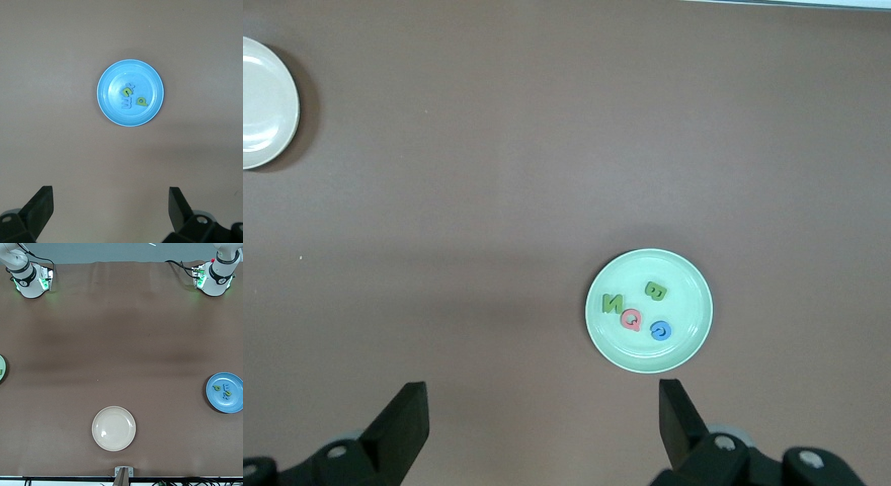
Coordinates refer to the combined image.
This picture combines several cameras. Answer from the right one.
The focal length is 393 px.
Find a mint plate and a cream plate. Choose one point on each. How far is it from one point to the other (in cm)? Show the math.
Mint plate: pixel (687, 349), depth ≈ 61.9 cm
Cream plate: pixel (263, 103), depth ≈ 59.6 cm
Difference in the image plane ≈ 76.2 cm
Depth difference = 61.9 − 59.6 = 2.3 cm
Straight-line distance = √(difference in the image plane² + depth difference²) = √(76.2² + 2.3²) = 76.2 cm
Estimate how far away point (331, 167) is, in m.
0.62
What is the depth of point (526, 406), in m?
0.65
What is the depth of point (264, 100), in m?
0.60
